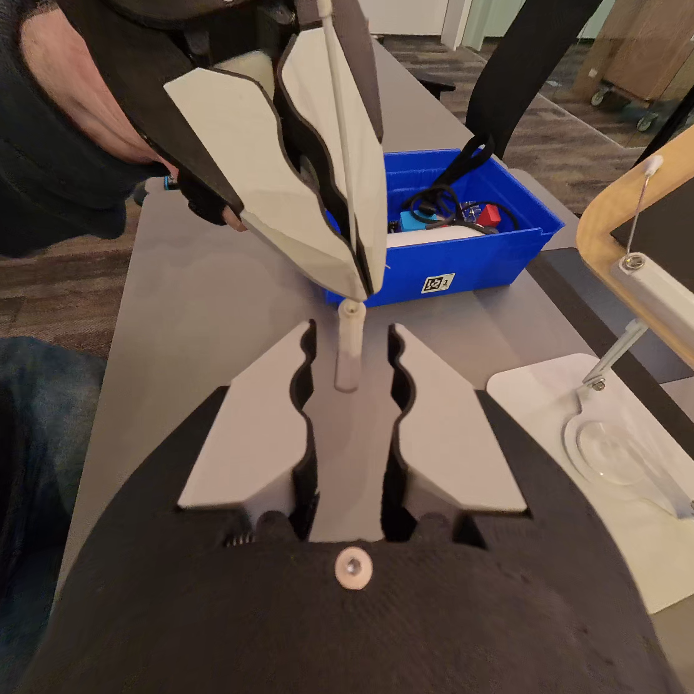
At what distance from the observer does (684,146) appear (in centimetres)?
22.1

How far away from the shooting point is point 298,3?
0.360 ft

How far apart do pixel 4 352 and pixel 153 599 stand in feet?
1.457

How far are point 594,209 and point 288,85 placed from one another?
265 millimetres

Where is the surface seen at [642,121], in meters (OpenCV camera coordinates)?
(2.547, -1.939, 2.678)

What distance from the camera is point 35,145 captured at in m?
0.175

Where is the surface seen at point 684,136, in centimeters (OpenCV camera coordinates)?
(24.4, -15.2, 22.4)

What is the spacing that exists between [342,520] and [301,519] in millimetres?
35

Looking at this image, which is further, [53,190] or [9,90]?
[53,190]

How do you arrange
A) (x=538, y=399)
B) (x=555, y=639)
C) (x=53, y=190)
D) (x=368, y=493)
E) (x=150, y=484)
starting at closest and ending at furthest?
(x=555, y=639), (x=150, y=484), (x=53, y=190), (x=368, y=493), (x=538, y=399)

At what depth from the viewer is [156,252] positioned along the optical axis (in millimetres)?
464

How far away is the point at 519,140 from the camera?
2.497m

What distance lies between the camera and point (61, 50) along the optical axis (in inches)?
5.57

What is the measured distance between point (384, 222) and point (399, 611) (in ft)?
0.389

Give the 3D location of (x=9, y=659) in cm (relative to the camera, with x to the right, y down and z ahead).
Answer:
(-25.6, 23.8, 23.4)

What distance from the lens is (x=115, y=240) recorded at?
1551 millimetres

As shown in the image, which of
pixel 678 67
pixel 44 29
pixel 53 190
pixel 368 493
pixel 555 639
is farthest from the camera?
pixel 678 67

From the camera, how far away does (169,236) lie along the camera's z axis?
1.600 ft

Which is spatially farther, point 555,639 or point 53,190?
point 53,190

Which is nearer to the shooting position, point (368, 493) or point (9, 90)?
point (9, 90)

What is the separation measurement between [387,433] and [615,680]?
28.2cm

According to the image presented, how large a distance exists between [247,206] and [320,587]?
10.9 centimetres

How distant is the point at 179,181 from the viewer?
128 millimetres
